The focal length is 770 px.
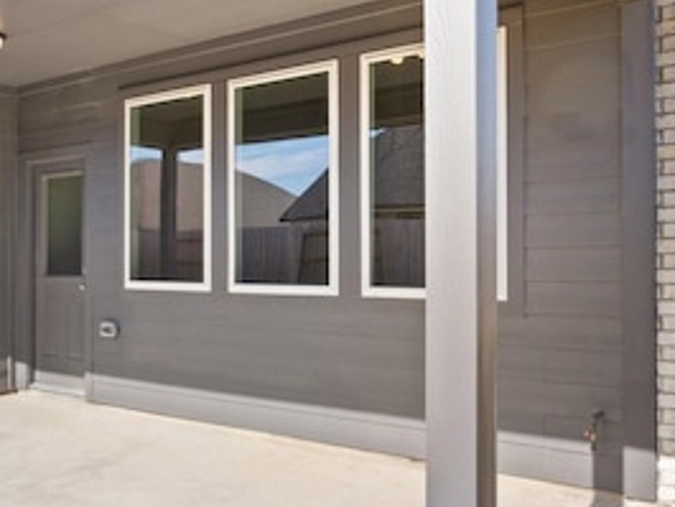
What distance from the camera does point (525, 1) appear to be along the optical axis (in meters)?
4.31

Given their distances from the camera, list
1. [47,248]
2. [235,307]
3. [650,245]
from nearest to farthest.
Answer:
[650,245] → [235,307] → [47,248]

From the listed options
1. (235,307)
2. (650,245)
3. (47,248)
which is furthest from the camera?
(47,248)

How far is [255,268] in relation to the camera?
17.5ft

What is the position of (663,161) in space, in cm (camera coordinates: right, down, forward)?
(157, -46, 408)

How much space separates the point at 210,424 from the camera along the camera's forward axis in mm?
5502

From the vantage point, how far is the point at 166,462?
4.51m

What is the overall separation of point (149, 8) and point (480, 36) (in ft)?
10.4

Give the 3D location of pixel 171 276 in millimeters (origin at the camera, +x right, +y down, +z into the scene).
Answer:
(-1268, 171, 5696)

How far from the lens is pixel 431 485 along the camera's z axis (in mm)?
2081

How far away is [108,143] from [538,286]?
11.5 feet

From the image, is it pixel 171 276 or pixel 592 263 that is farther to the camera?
pixel 171 276

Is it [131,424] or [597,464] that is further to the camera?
[131,424]

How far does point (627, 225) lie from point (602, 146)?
16.6 inches

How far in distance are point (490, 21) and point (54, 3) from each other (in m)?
3.29

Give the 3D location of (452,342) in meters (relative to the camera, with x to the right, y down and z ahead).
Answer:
(0.28, 0.22, 2.03)

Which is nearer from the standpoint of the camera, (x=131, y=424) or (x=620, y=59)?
(x=620, y=59)

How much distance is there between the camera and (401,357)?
4.72 metres

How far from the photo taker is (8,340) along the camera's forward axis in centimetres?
656

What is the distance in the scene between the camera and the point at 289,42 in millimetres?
5108

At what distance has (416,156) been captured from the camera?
4.66m

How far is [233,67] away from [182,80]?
1.55ft

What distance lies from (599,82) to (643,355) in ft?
4.53
